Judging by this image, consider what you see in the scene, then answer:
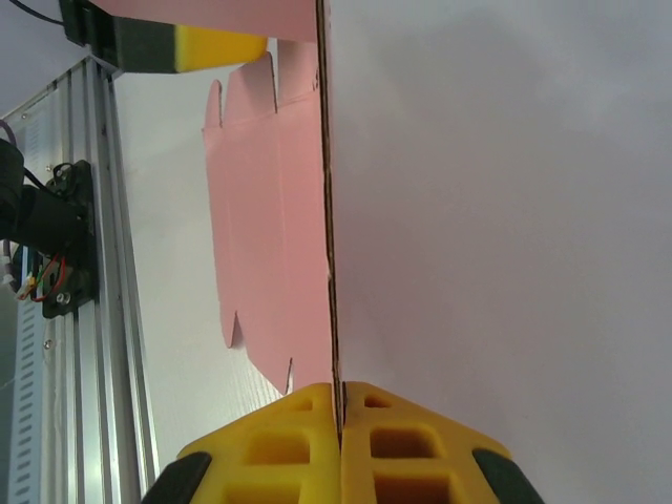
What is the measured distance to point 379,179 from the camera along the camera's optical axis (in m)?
0.350

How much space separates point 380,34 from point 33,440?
0.519 meters

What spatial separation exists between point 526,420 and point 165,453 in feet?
0.906

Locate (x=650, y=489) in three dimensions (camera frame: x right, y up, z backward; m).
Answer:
(0.166, -0.127, -0.217)

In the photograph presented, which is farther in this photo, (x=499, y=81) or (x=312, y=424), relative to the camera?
(x=499, y=81)

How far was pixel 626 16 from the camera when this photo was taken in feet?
1.051

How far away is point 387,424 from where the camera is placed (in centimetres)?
7.2

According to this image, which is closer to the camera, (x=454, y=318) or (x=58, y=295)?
(x=454, y=318)

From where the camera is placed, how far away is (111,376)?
37.9cm

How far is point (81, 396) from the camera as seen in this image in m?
0.384

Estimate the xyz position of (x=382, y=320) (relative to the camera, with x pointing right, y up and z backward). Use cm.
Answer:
(3.3, -5.1, -30.5)

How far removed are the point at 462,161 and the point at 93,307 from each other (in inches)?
15.13

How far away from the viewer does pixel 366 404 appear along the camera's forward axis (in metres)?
0.082

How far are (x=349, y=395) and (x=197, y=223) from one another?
1.182 feet

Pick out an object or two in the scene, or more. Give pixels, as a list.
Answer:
- paper box (273,221)

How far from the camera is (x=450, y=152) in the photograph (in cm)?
33.4

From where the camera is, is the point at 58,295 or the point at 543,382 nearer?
the point at 543,382

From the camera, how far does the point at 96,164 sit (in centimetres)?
50.5
